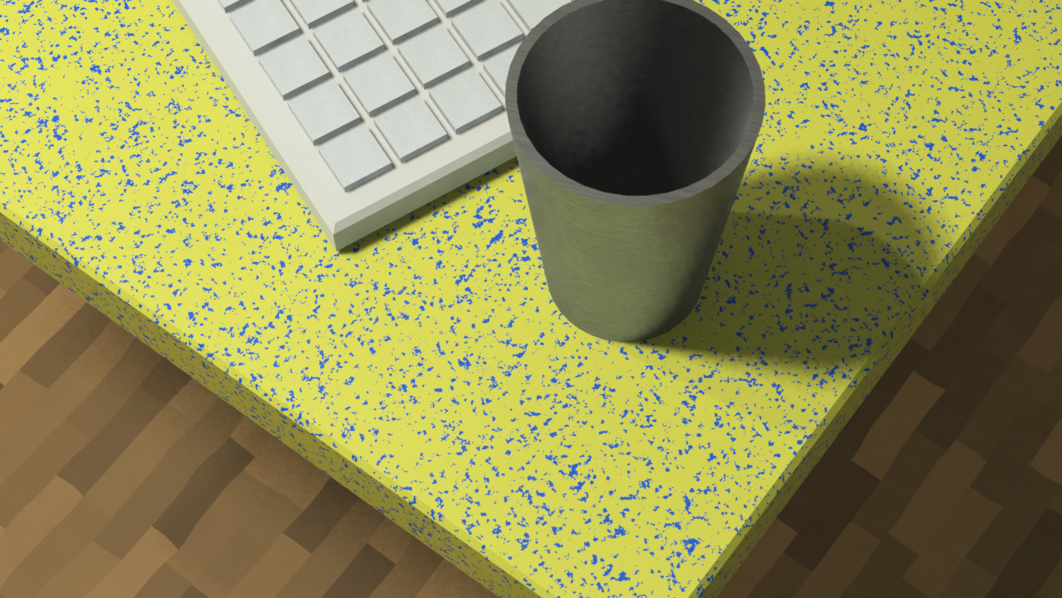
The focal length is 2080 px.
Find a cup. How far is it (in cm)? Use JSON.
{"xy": [632, 136], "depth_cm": 59.2}
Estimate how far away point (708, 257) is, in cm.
57.2
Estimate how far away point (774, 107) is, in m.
0.64
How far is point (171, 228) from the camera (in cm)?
62.3
